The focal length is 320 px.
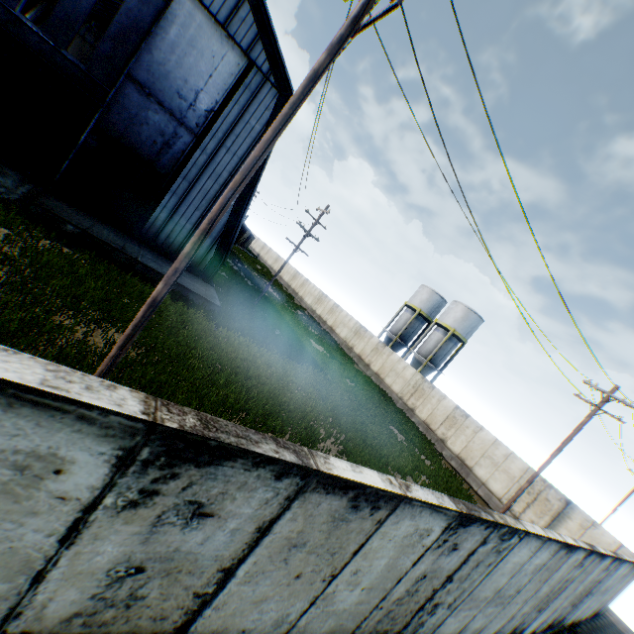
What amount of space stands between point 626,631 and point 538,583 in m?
20.0

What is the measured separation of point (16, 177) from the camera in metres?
12.8

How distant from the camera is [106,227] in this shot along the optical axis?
1499 centimetres

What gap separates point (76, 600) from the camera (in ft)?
6.37

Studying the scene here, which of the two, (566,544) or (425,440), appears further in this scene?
(425,440)

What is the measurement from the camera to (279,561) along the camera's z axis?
2.64 m

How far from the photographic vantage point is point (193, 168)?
16.4 meters

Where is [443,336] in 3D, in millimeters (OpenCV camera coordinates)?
(14468, 2213, 36312)

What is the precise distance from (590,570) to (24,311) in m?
16.1

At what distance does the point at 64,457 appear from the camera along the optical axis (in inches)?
60.5

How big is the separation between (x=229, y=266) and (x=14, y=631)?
31008 millimetres

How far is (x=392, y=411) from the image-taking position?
950 inches

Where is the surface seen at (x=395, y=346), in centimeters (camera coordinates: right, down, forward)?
(1032, 383, 4153)

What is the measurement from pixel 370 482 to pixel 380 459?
476 inches

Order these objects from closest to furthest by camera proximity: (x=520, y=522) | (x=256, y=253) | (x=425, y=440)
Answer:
(x=520, y=522)
(x=425, y=440)
(x=256, y=253)

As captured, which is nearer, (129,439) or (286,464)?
(129,439)

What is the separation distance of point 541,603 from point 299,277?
159ft

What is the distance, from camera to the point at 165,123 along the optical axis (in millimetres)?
15172

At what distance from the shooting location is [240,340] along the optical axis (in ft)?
49.1

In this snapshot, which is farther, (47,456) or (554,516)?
(554,516)

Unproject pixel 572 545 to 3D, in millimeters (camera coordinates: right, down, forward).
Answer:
(5460, 4887, 6785)

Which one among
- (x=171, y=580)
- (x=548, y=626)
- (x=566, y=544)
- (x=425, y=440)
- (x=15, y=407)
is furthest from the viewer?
(x=425, y=440)

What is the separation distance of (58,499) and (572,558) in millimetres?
10335
